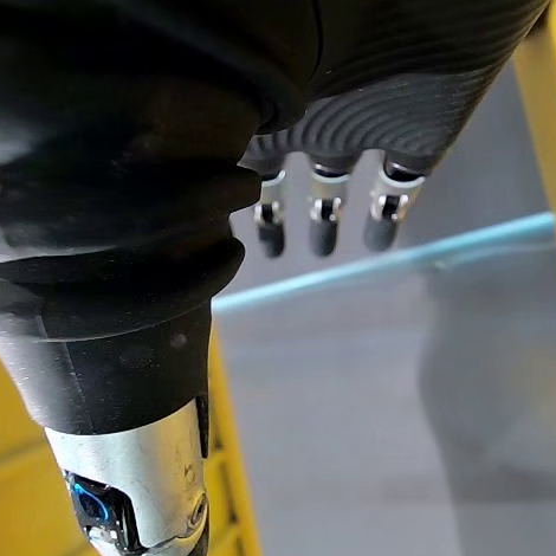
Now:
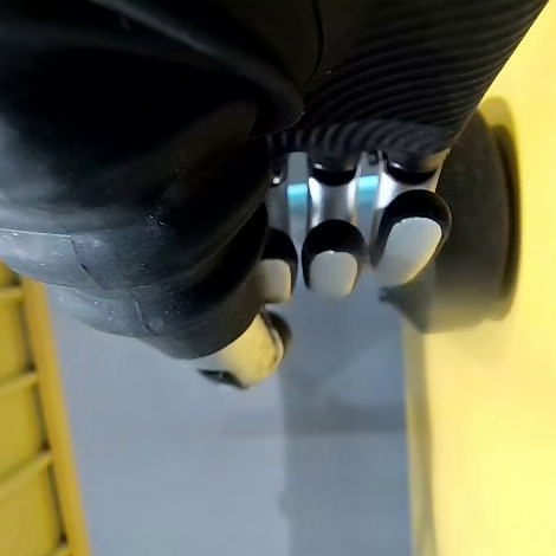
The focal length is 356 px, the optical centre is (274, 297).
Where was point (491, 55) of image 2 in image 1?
on the gripper
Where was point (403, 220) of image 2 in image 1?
moved
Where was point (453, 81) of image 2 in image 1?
on the gripper
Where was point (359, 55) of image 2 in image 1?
on the gripper
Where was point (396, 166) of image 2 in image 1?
on the gripper
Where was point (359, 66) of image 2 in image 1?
on the gripper
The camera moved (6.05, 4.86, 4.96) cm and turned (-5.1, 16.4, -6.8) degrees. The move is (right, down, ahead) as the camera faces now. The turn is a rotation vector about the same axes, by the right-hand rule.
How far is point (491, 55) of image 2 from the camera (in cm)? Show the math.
Same point in image 1: it moves with the camera, so can't triangulate
Estimated depth ≈ 6.7 cm
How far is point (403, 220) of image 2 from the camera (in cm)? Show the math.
Same point in image 1: it moved, so can't triangulate
Estimated depth ≈ 11.4 cm
